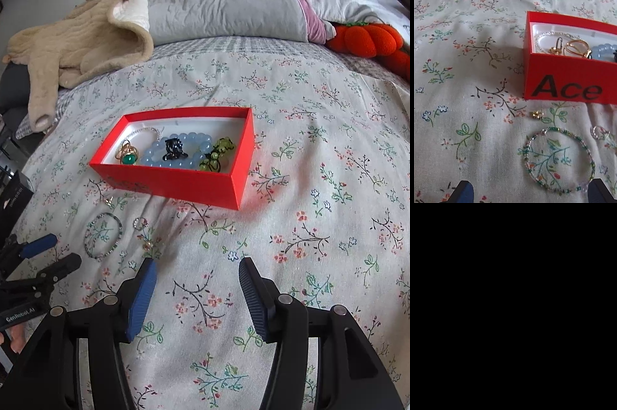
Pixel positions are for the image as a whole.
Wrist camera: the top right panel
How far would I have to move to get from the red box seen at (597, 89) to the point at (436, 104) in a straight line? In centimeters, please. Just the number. 15.9
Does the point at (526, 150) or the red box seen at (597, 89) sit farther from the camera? red box seen at (597, 89)
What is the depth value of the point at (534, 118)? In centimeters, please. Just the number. 17.7
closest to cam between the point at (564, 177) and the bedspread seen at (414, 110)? point at (564, 177)
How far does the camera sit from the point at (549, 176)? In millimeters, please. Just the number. 138
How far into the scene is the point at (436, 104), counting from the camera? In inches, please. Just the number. 6.7
